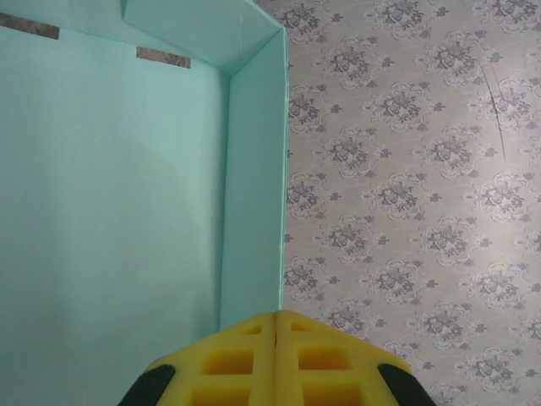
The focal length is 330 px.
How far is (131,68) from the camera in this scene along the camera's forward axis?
0.397ft

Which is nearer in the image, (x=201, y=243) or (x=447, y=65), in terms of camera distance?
(x=201, y=243)

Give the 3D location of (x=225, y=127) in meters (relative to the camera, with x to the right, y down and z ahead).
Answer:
(-0.019, -0.031, 0.133)

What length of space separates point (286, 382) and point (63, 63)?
122 millimetres

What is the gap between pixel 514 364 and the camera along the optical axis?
16.39 inches

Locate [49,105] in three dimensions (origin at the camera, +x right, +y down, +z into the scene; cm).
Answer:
(-7.6, -3.3, 11.1)

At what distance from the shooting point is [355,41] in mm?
417

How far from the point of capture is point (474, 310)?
42.0 centimetres

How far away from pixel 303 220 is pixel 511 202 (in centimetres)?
25.7

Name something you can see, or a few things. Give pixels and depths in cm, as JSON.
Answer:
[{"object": "paper box", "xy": [101, 212], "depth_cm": 12.2}]

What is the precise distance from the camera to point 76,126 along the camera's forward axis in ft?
0.381

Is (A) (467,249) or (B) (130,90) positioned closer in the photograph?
(B) (130,90)

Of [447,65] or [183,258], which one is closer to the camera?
[183,258]

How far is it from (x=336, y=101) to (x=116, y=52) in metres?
0.349

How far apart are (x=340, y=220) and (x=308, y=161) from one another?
0.290 feet

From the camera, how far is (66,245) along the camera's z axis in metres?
0.116

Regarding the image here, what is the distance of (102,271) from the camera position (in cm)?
12.2

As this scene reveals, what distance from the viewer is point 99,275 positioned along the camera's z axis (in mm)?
122
